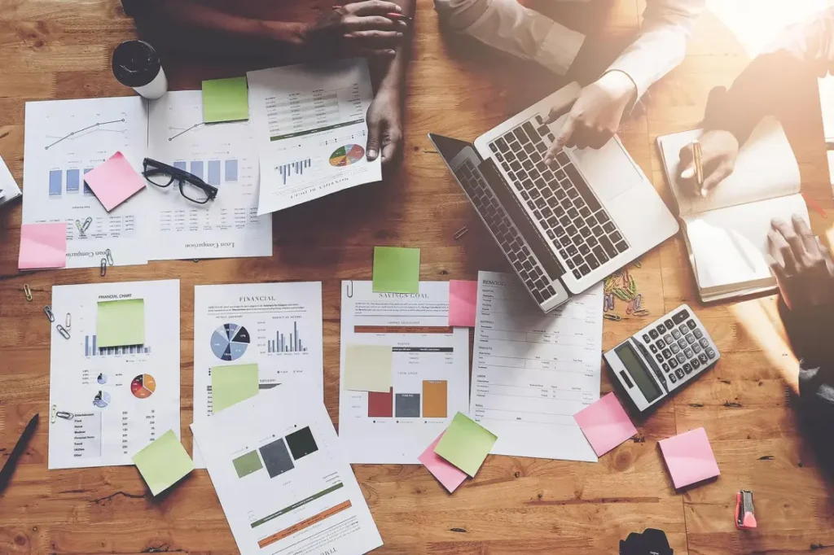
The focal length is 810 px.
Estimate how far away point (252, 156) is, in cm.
134.2
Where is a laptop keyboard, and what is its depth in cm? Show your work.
Pixel: (558, 199)
Edges: (511, 131), (604, 263)
Apparent size = sqrt((604 - 511)^2 + (263 - 131)^2) = 161 px
Physical size ≈ 25.7 cm
Distance = focal length * physical size / apparent size = 810 * 25.7 / 161 = 129.3 cm
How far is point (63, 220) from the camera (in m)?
1.337
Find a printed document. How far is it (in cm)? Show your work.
Pixel: (534, 369)
Edges: (515, 277), (545, 456)
Apparent size = sqrt((545 - 515)^2 + (456 - 277)^2) = 181 px
Physical size ≈ 29.6 cm
Distance = focal length * physical size / apparent size = 810 * 29.6 / 181 = 132.5 cm
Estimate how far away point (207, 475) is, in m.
1.296
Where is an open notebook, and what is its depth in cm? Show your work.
Pixel: (737, 211)
Edges: (716, 299), (764, 119)
Apparent size = sqrt((764 - 716)^2 + (299 - 119)^2) = 186 px
Physical size ≈ 30.3 cm
Distance = focal length * physical size / apparent size = 810 * 30.3 / 186 = 132.0 cm
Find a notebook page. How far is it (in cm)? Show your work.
Pixel: (748, 176)
Edges: (667, 177), (797, 164)
Apparent size = sqrt((797 - 667)^2 + (177 - 164)^2) = 131 px
Physical size ≈ 21.4 cm
Distance = focal length * physical size / apparent size = 810 * 21.4 / 131 = 132.3 cm
